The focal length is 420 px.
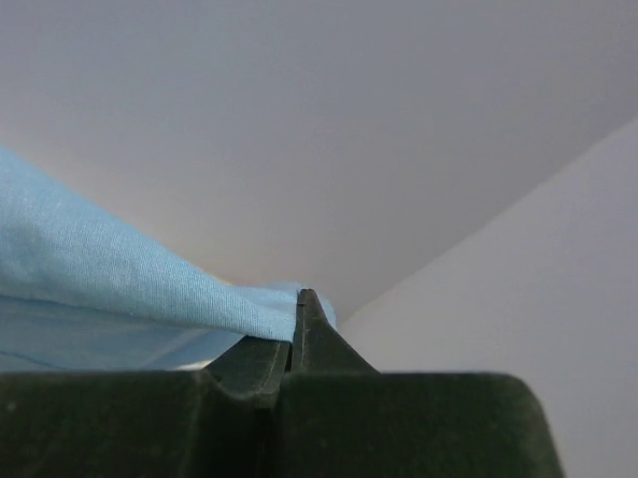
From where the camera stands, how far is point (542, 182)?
1.559 ft

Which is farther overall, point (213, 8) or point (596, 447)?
point (213, 8)

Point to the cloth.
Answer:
(98, 273)

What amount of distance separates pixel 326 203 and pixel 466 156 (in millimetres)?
179

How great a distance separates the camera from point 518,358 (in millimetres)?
401

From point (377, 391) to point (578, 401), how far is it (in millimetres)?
385

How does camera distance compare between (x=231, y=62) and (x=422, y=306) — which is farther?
(x=422, y=306)

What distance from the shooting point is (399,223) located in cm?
55.6

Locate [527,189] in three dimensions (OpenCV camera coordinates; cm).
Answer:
(24.0, -5.7, 48.6)

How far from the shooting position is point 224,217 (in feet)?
1.963

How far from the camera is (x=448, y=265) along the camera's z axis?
1.813ft

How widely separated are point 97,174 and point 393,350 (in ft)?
1.543

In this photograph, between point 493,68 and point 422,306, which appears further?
point 422,306

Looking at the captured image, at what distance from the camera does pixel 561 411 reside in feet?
1.129

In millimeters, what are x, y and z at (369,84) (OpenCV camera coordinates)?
(51, -155, 425)

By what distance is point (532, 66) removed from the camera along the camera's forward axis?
0.392 meters

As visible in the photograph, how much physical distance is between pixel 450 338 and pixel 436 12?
13.44 inches

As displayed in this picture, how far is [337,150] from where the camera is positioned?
0.486 m
